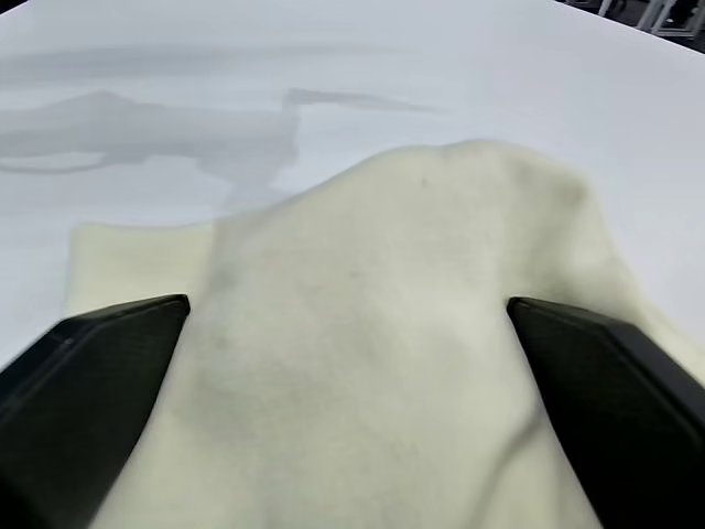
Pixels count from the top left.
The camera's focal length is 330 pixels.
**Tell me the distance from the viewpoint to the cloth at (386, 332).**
7.6 centimetres

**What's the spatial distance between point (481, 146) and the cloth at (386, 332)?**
7.9 centimetres

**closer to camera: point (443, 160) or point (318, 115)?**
Point (443, 160)

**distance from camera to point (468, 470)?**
6.6 centimetres

